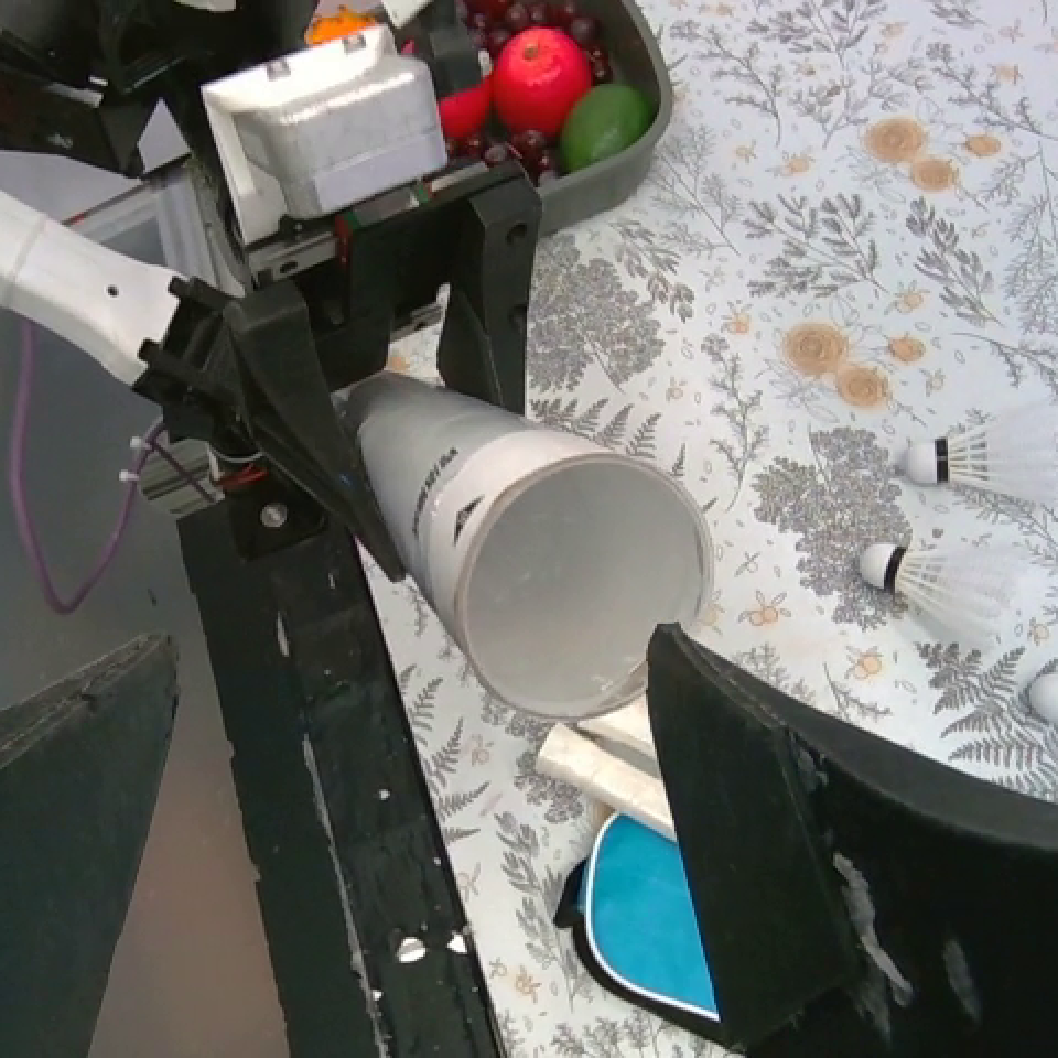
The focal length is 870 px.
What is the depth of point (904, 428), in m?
0.539
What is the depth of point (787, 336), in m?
0.581
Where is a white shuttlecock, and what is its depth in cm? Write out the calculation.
Pixel: (964, 589)
Edges: (861, 564), (1011, 602)
Size in the image = sqrt((1011 - 861)**2 + (602 - 564)**2) = 155 px
True size ~ 8.3 cm
Depth = focal length * true size / size in the image = 870 * 8.3 / 155 = 46.6 cm
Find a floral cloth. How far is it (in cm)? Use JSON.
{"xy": [862, 258], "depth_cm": 58.8}
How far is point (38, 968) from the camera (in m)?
0.096
